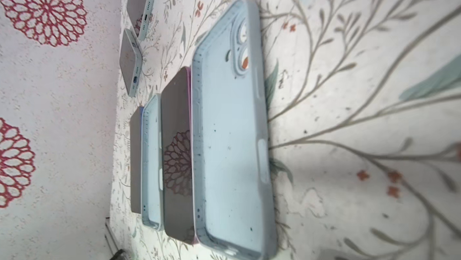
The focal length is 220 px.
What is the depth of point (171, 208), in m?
0.217
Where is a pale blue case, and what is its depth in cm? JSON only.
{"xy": [233, 199], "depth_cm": 14.4}
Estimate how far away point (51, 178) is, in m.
0.546
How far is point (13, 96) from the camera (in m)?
0.504
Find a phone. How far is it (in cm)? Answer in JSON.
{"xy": [129, 51], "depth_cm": 39.7}
